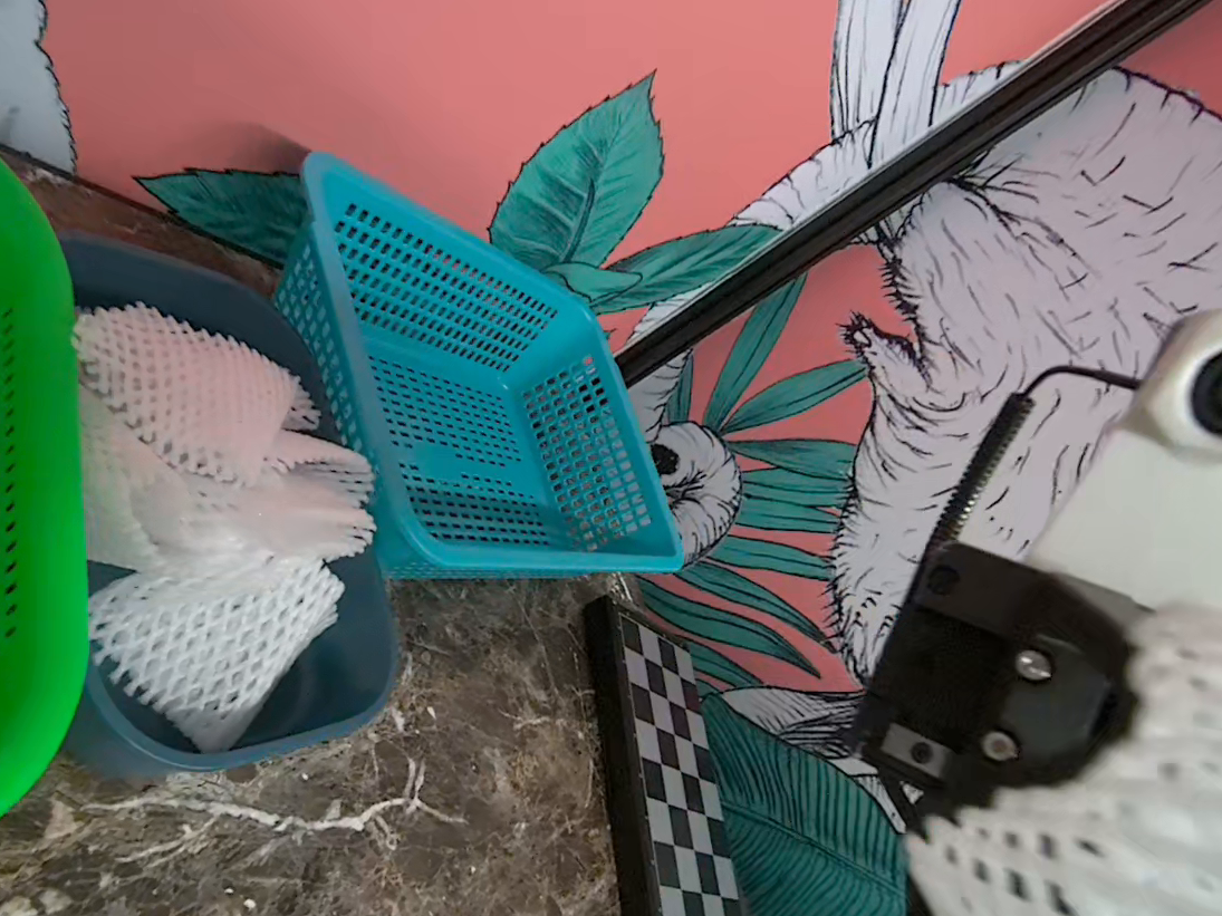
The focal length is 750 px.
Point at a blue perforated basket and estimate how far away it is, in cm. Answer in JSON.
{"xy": [456, 345], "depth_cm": 66.2}
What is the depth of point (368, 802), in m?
0.436
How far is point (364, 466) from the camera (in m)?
0.386
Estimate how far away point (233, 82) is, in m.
0.459
